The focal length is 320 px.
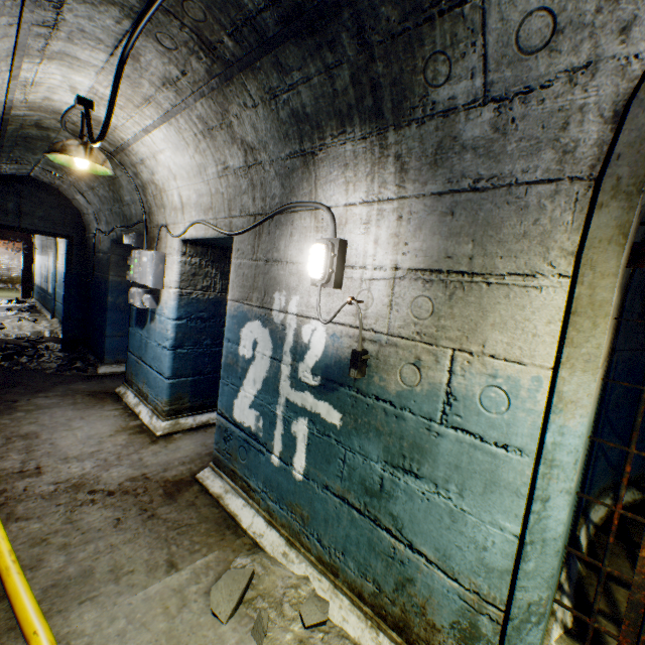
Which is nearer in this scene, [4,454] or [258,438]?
[258,438]

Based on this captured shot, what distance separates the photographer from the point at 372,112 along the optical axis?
155cm

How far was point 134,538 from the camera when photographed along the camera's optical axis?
213 centimetres

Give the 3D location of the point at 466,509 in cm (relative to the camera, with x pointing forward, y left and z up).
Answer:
(136, -60, -79)

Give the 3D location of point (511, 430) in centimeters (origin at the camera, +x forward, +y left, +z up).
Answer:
(125, -73, -42)

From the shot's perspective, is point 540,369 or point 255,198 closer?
point 540,369

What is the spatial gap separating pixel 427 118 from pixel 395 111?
0.17 meters

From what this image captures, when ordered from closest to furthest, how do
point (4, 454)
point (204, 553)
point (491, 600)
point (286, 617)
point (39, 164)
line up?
point (491, 600), point (286, 617), point (204, 553), point (4, 454), point (39, 164)

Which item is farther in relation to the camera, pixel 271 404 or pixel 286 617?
pixel 271 404

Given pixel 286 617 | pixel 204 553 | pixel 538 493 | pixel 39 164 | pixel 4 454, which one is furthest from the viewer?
pixel 39 164

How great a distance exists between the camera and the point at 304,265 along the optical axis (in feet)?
6.72

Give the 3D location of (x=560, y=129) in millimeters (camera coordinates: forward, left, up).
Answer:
(1112, -822, 666)

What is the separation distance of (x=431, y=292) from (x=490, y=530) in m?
1.00

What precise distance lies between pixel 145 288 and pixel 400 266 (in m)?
3.52

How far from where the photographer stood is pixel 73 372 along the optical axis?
5043mm

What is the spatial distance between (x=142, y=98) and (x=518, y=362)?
303cm

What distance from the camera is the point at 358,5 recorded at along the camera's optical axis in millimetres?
1300

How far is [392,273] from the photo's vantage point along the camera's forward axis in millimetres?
1613

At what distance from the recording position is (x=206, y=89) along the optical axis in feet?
6.73

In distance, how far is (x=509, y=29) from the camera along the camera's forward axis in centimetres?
110

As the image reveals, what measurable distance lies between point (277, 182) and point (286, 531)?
2.32 m

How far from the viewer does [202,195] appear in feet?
9.46

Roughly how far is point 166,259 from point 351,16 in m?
2.94
